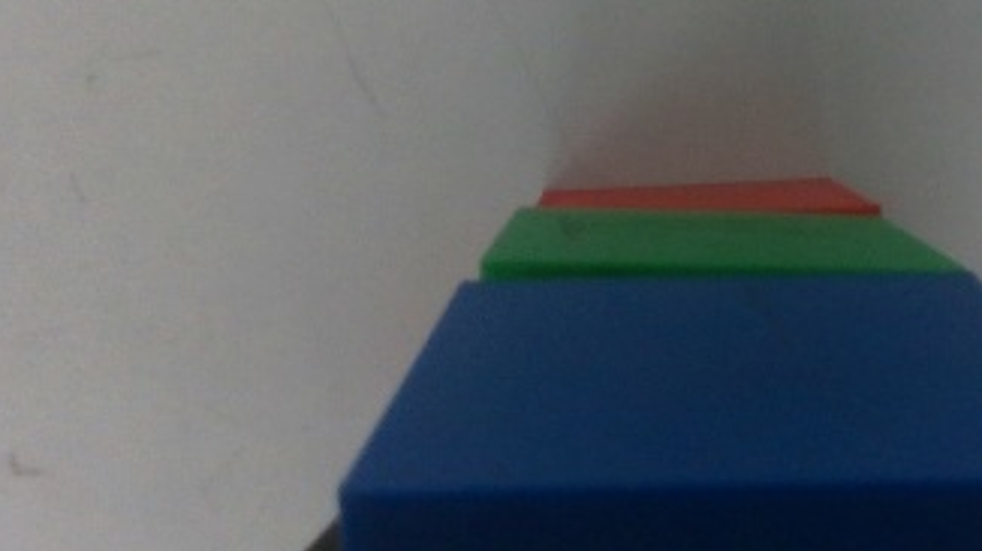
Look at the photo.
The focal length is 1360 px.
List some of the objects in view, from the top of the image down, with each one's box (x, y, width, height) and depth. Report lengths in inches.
1. red block: [539, 178, 341, 39]; 9.0 in
2. green block: [482, 208, 479, 72]; 7.5 in

